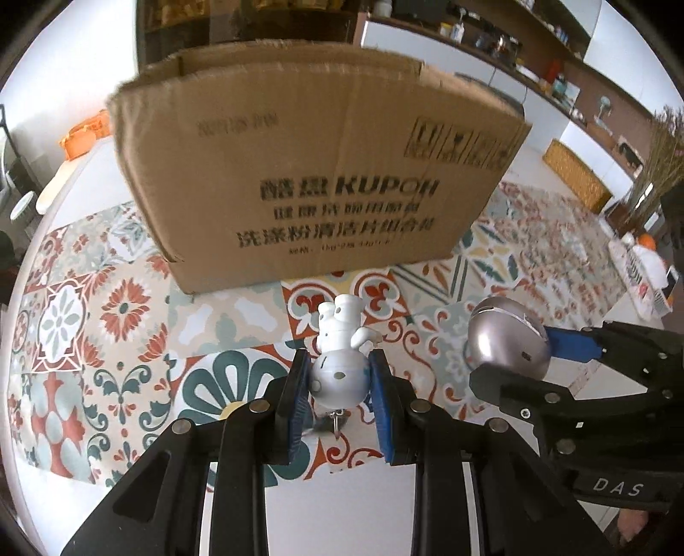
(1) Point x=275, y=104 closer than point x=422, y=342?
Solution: Yes.
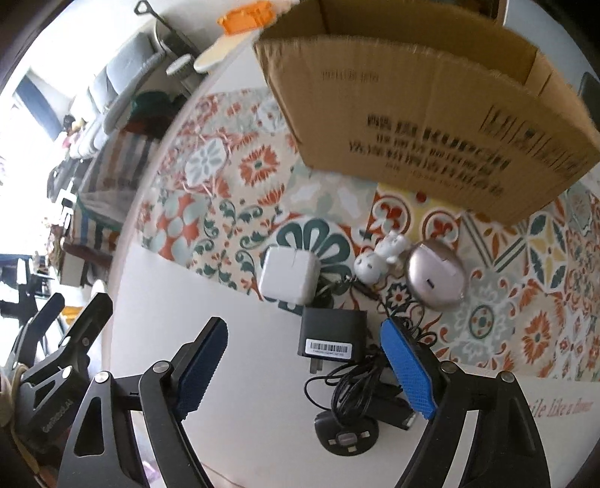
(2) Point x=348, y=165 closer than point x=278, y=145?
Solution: Yes.
